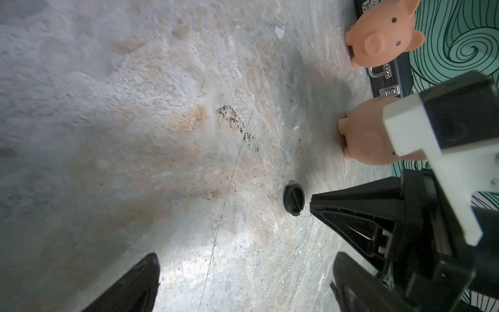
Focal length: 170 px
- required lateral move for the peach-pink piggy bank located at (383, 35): right
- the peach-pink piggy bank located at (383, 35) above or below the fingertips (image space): above
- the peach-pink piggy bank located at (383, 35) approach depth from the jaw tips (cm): 31.3
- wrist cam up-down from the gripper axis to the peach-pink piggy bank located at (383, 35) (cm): up 13.3
